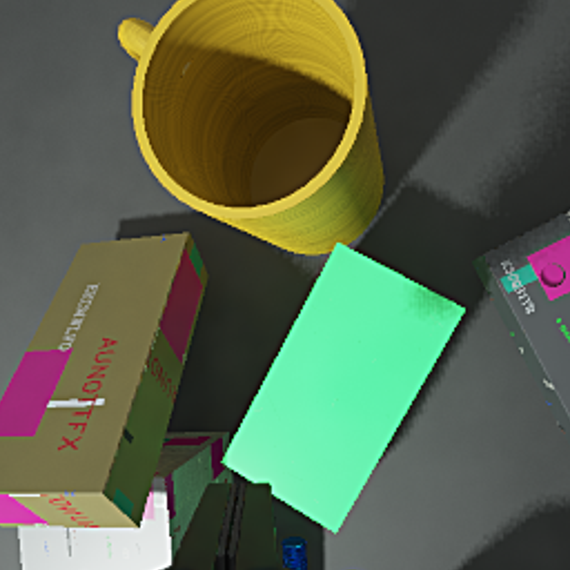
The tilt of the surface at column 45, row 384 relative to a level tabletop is 43°.
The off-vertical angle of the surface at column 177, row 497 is 1°.
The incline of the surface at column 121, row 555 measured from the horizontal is 0°.
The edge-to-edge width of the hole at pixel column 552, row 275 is 1 cm.
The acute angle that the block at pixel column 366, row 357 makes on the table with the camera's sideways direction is 62°.
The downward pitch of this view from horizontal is 77°.
